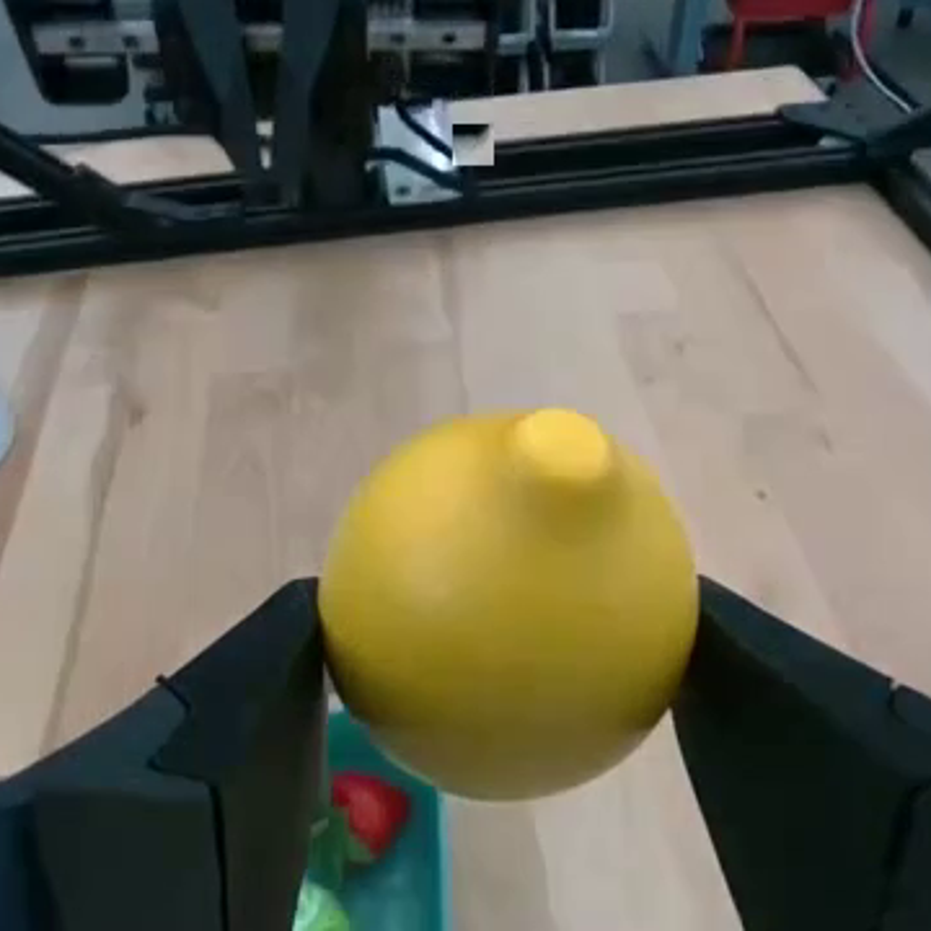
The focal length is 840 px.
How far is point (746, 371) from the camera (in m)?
0.454
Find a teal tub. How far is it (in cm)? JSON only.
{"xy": [396, 890], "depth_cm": 28.6}
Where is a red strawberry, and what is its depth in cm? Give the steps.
Pixel: (368, 800)
Endpoints: (371, 777), (371, 859)
Apparent size = 859 − 777 = 82 px
Physical size ≈ 2.6 cm
Depth = focal length × physical size / apparent size = 840 × 2.6 / 82 = 26.6 cm
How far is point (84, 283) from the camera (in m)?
0.557
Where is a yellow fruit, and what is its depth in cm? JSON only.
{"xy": [505, 580], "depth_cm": 8.1}
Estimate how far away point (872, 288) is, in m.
0.493
